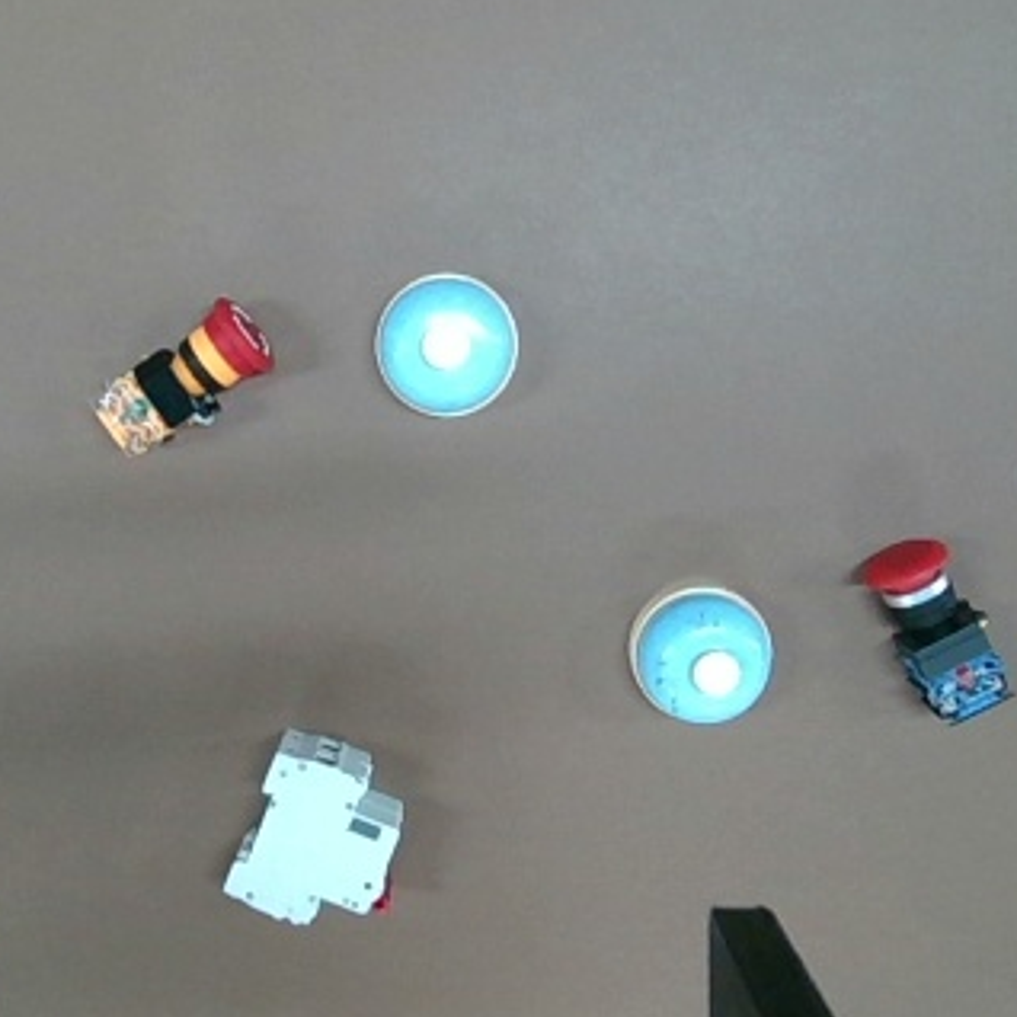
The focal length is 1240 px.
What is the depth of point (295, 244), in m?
0.561
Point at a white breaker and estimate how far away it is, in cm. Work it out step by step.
Location: (324, 845)
Edge pixels: (294, 922), (360, 749)
Size in the image = sqrt((360 - 294)^2 + (922 - 749)^2) = 185 px
Physical size ≈ 8.3 cm
Depth = focal length * physical size / size in the image = 1240 * 8.3 / 185 = 55.6 cm
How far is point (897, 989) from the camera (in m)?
0.596
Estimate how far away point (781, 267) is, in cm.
55.5
